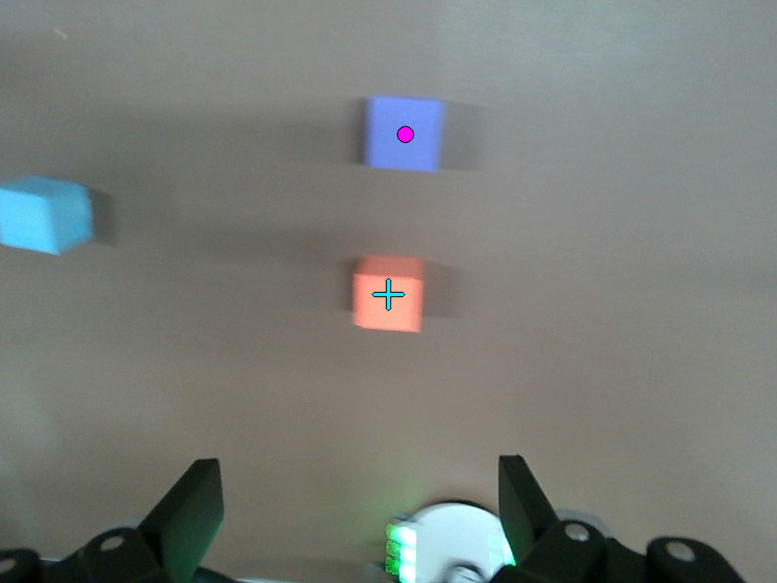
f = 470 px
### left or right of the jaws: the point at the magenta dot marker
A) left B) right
B)

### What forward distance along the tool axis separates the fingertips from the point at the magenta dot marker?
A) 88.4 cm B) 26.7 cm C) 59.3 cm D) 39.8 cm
B)

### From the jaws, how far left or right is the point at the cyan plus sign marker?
right: 1.1 cm

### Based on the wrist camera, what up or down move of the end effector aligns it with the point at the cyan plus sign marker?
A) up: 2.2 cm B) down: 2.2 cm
A)

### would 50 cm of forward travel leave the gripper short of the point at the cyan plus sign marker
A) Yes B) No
B)

